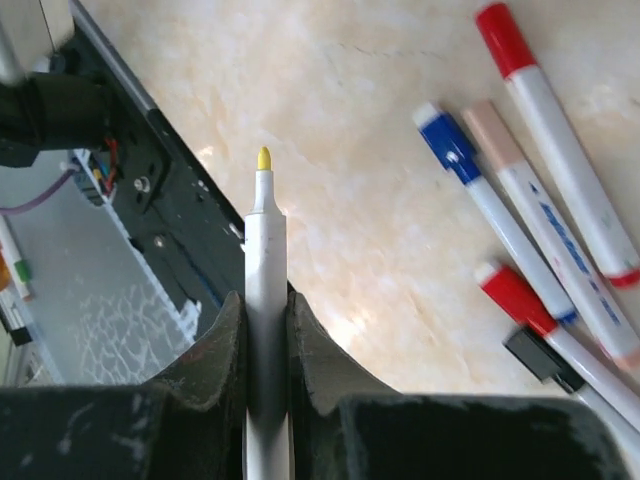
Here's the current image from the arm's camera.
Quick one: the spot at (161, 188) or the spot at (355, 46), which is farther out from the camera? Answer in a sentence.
Out of the spot at (355, 46) and the spot at (161, 188), the one further from the camera is the spot at (161, 188).

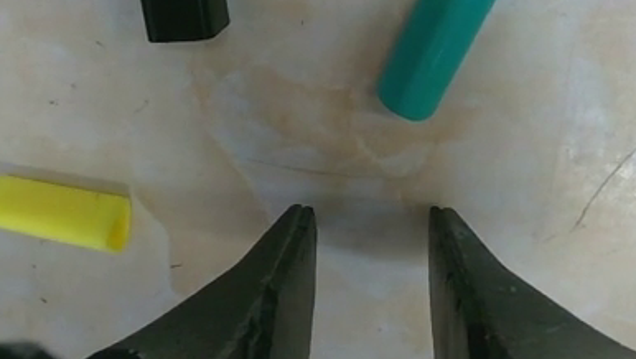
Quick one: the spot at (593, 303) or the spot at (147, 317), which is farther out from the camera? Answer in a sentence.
Out of the spot at (147, 317) and the spot at (593, 303), the one further from the camera is the spot at (147, 317).

